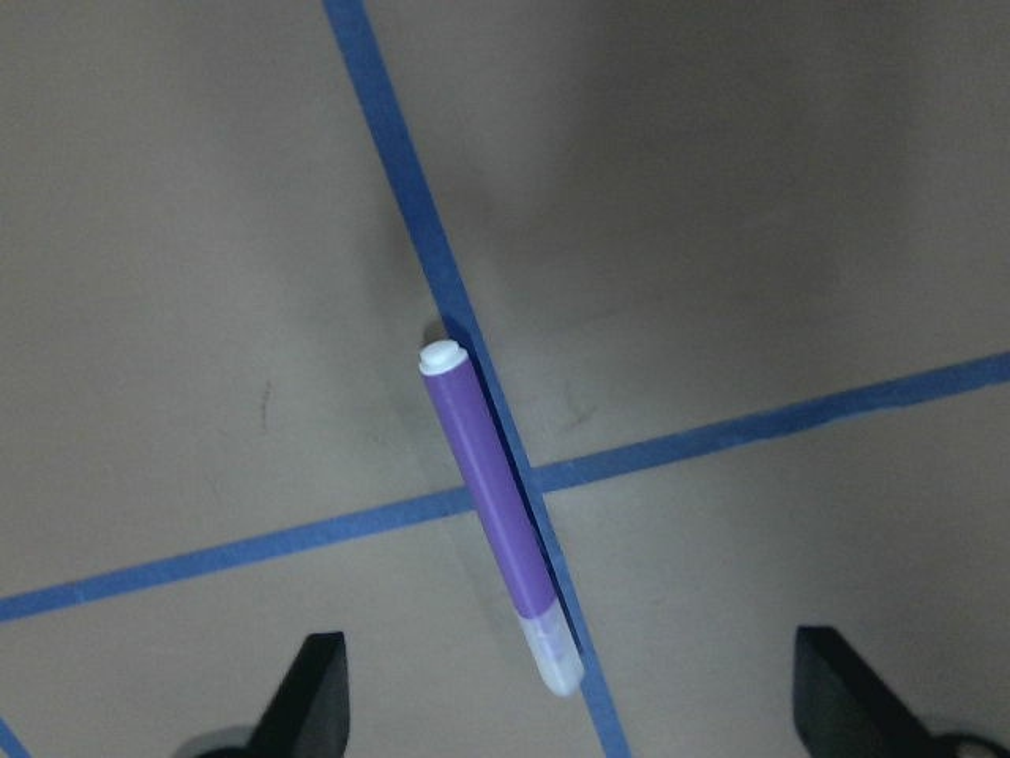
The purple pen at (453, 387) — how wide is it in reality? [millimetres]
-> 13 mm
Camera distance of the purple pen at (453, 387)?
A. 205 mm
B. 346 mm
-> A.
